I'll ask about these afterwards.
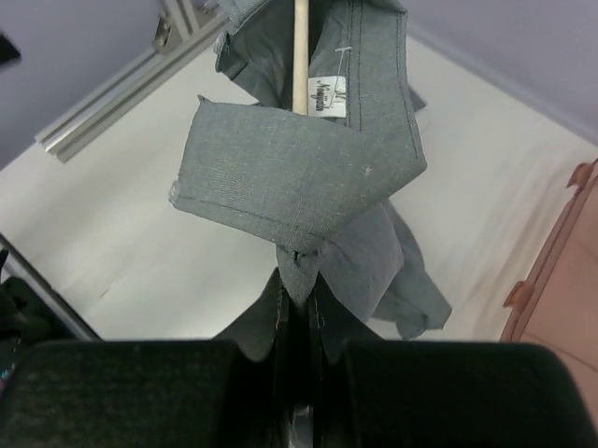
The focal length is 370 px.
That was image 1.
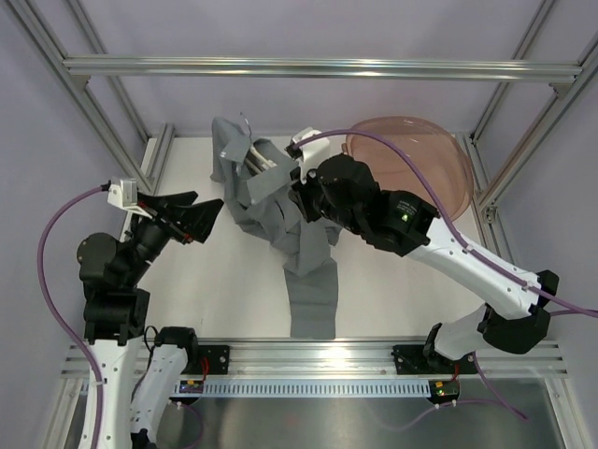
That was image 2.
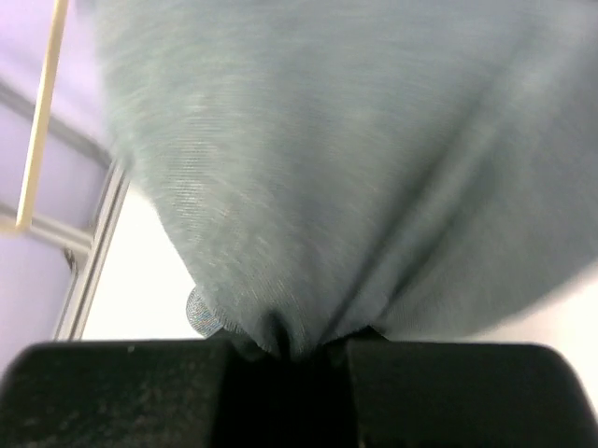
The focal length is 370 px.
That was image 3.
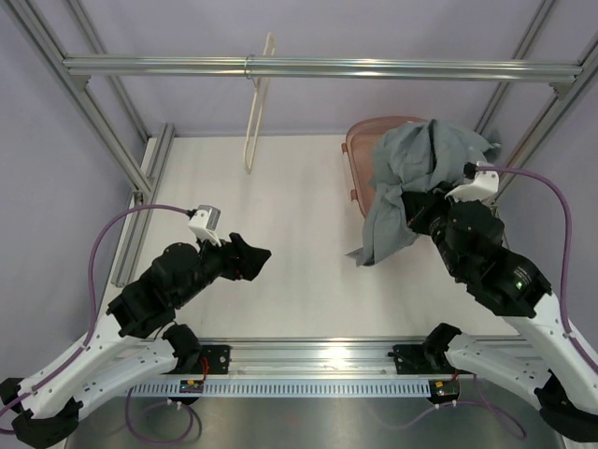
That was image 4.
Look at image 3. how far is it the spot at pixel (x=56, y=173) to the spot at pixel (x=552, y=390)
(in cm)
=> approx. 102.8 cm
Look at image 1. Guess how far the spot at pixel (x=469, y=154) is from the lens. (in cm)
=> approx. 57.2 cm
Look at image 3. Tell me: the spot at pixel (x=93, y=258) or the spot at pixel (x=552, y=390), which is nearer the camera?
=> the spot at pixel (x=552, y=390)
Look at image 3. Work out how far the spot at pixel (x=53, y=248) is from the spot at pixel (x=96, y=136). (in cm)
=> approx. 30.5 cm
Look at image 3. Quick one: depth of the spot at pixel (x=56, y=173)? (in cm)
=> approx. 85.2 cm
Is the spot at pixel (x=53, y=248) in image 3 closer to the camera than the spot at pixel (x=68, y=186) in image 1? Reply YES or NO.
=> NO
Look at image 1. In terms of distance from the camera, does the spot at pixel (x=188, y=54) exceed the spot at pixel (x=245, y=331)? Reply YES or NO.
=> YES
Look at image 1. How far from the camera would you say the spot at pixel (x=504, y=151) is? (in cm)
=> approx. 57.3 cm
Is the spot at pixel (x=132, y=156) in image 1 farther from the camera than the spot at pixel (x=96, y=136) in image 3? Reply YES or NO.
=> NO
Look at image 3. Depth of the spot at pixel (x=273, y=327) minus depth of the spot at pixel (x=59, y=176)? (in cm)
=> approx. -76.4 cm
